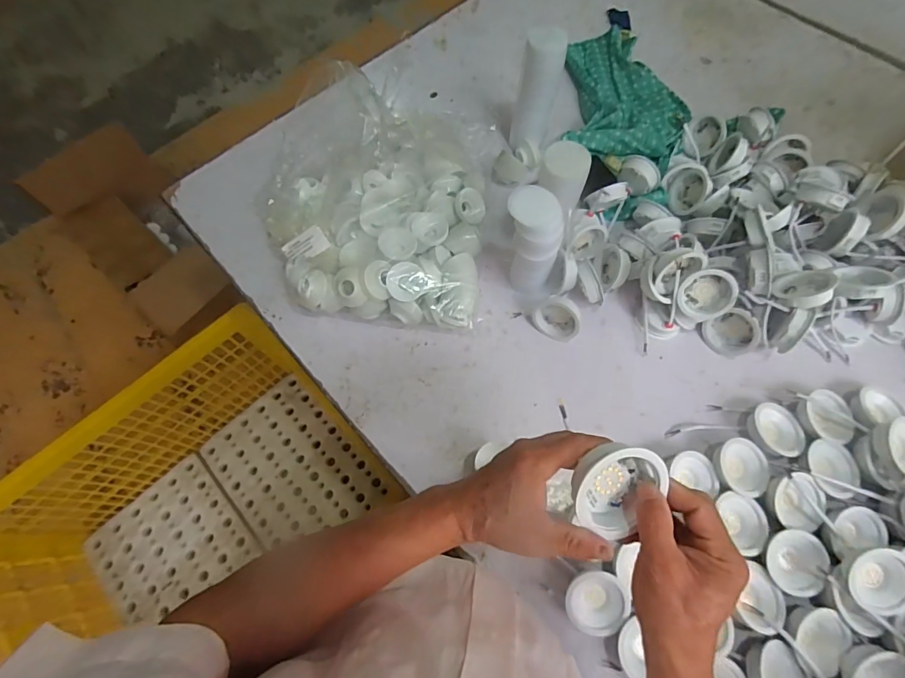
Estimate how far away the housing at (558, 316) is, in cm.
66.3
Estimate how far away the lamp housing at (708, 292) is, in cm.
62.0
